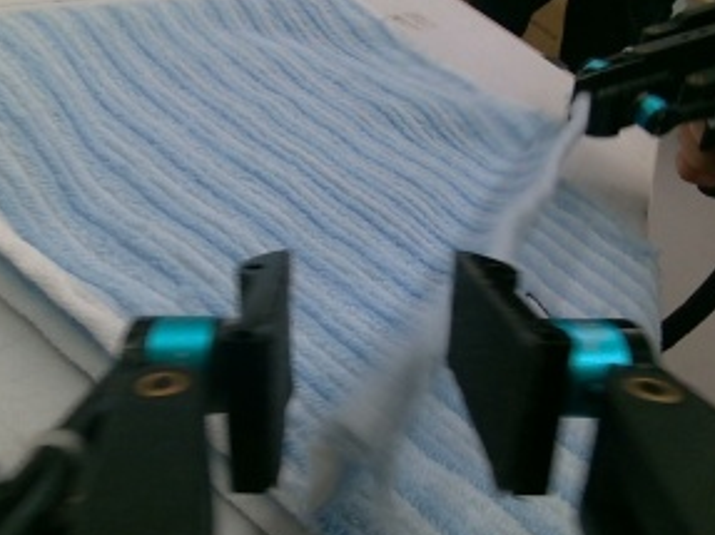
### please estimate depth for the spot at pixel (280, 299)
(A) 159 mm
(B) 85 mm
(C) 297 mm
B

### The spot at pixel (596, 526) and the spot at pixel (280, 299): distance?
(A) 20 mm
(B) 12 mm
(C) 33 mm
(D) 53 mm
D

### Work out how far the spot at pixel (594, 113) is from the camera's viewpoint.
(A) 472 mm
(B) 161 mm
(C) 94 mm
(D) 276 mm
D

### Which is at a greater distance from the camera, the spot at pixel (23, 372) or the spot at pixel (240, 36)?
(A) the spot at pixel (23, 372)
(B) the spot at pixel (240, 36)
B

